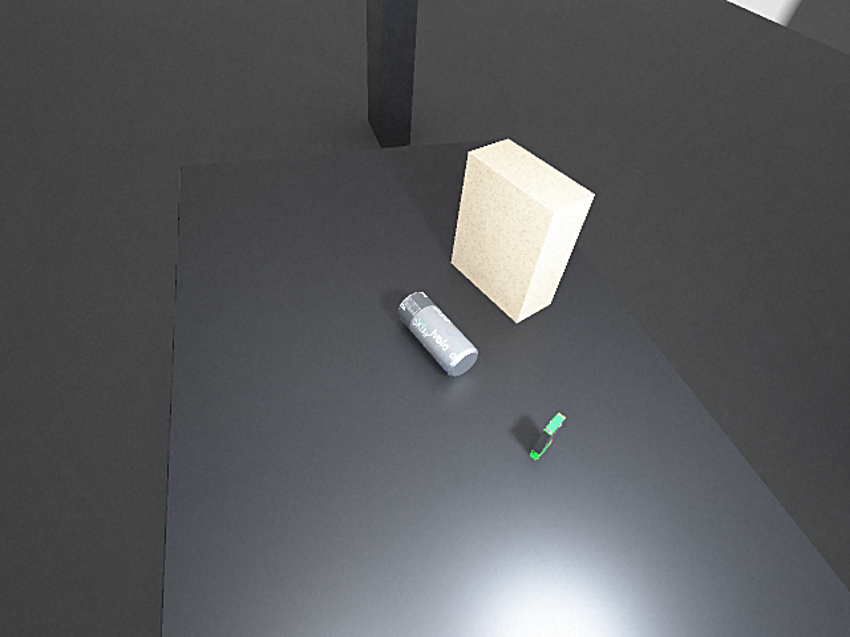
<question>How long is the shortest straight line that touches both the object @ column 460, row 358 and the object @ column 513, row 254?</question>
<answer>4.2 inches</answer>
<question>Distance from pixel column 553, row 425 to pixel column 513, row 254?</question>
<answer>10.1 inches</answer>
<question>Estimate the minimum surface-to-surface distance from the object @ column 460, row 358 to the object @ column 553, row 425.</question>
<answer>5.4 inches</answer>
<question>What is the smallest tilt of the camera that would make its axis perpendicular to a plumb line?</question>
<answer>48°</answer>
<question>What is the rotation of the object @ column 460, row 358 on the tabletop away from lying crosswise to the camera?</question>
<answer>55°</answer>
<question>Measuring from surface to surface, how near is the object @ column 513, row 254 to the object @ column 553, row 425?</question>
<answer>7.9 inches</answer>
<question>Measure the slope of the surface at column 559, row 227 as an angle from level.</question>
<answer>90°</answer>
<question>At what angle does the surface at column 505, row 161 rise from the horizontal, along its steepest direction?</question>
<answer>0°</answer>
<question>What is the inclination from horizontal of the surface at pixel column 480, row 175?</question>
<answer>90°</answer>
